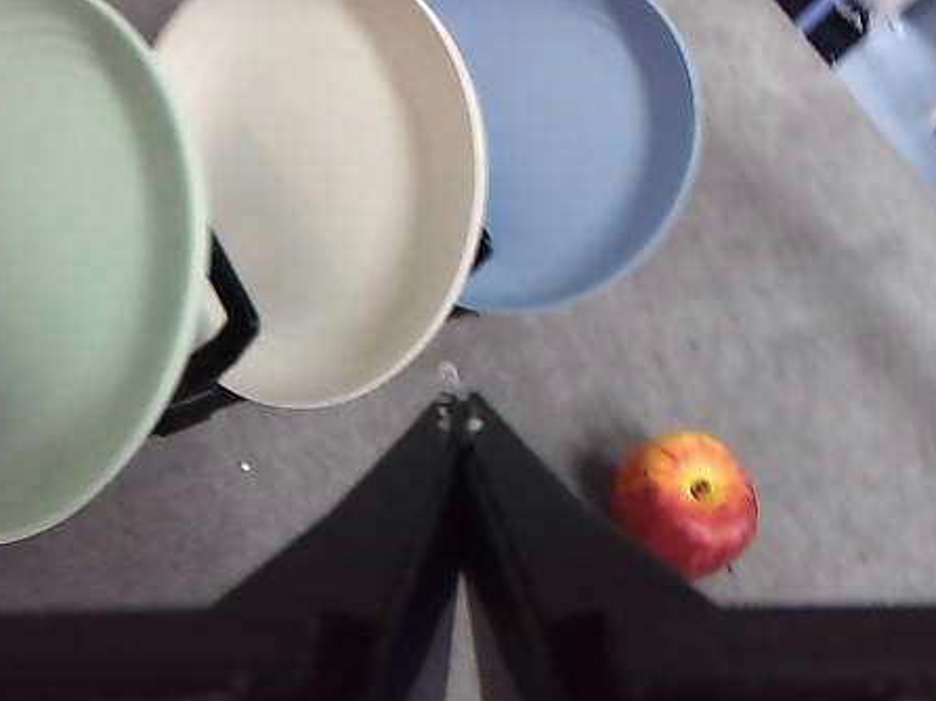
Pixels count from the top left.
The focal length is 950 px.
Question: Moving sideways at a steady speed, the green plate @ (3, 181) would exit the picture quickest by heading which way, left or right?
1: right 2: left
Answer: 2: left

Question: To turn away from the apple, should the wrist camera pan right or left?
1: right 2: left
Answer: 2: left

Question: If the robot turns its camera a little to the left, does the apple move toward the middle of the view?
1: yes 2: no
Answer: 2: no

